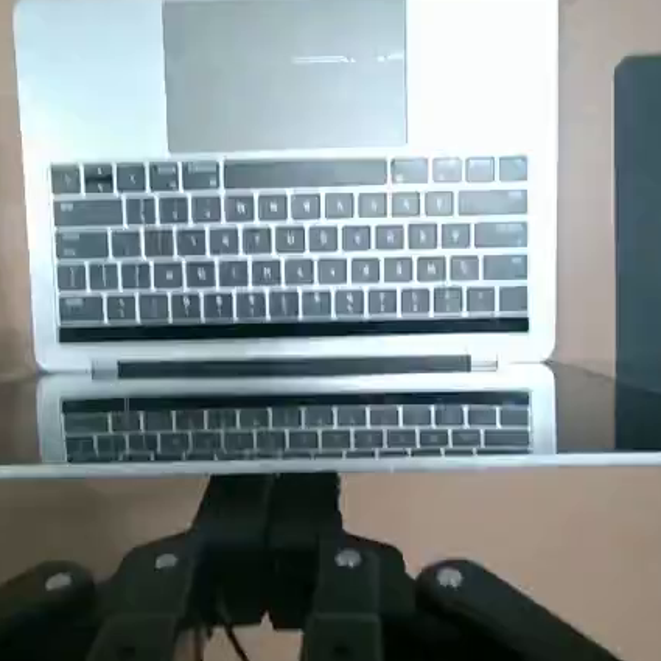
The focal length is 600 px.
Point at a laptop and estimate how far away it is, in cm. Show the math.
Pixel: (286, 185)
Edges: (28, 233), (554, 221)
Size in pixels = √((554 - 28)² + (233 - 221)²) = 526 px
Physical size ≈ 30.5 cm
Distance = focal length × physical size / size in pixels = 600 × 30.5 / 526 = 34.8 cm
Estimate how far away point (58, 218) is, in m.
0.349
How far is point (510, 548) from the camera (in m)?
0.368
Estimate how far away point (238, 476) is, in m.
0.136
